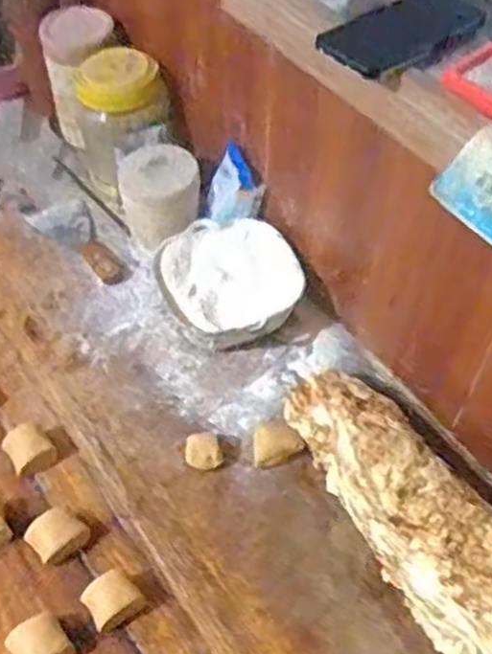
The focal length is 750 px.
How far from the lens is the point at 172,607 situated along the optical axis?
2.638 feet

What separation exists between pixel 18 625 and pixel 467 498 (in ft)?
1.642

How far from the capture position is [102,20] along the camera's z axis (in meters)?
1.136

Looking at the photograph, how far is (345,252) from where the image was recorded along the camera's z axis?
3.126 ft

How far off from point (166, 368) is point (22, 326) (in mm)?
232

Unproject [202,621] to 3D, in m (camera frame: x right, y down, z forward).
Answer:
(-0.048, 0.328, 0.805)

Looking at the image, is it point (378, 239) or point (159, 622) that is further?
point (378, 239)

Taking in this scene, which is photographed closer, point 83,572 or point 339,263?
point 83,572

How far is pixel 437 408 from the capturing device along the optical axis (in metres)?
0.940

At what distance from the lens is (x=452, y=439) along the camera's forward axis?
0.934 metres

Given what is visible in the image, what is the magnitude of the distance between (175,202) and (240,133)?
0.140 m

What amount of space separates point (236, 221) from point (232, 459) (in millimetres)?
334

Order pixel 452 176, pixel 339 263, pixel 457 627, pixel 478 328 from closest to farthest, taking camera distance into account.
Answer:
pixel 452 176, pixel 457 627, pixel 478 328, pixel 339 263

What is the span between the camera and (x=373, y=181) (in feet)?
2.800

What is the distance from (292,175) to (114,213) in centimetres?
30.3

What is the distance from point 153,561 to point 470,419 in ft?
1.341

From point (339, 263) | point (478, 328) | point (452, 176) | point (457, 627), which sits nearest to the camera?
point (452, 176)

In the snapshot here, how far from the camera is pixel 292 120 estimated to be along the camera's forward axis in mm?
932

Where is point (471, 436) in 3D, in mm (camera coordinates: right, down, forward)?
(272, 134, 913)

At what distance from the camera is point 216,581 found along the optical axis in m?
0.837

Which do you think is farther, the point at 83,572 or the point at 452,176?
the point at 83,572

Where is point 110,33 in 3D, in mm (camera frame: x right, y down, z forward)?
(-200, -428, 1145)

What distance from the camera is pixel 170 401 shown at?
0.965m
